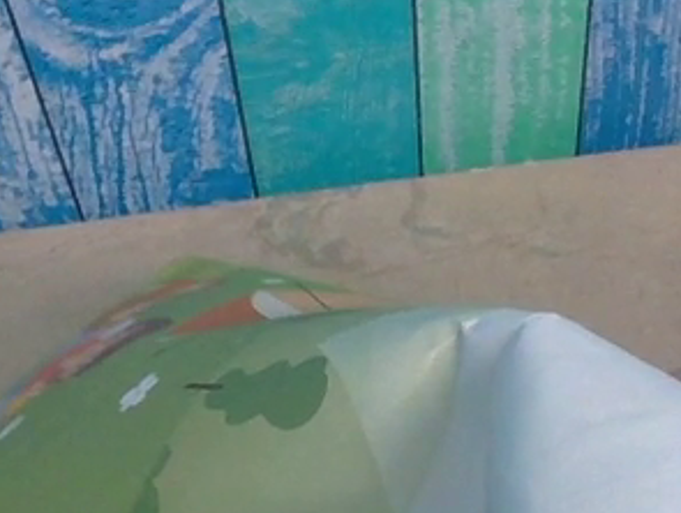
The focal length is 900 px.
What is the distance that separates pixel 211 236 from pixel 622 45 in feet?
0.81

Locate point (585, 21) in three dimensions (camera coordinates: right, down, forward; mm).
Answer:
(132, -127, 475)

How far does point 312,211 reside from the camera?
1.617 ft

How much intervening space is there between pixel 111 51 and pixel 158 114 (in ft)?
0.13

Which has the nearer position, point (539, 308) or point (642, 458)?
point (642, 458)

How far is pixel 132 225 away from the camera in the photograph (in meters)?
0.50

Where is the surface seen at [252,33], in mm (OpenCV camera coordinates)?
(-43, -112, 465)

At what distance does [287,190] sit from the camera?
527 millimetres

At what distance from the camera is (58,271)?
1.562 feet

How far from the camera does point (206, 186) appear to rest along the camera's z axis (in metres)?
0.52

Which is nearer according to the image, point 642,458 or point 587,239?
point 642,458

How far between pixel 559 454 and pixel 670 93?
1.522 feet

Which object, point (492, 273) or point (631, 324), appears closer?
point (631, 324)

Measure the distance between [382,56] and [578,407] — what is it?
39.8cm

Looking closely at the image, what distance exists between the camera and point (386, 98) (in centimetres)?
49.5

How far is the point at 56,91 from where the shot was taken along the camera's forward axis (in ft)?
1.56

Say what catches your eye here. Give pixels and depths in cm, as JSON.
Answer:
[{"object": "bag", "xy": [640, 474], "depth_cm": 8.7}]

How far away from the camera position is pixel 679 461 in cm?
8.8
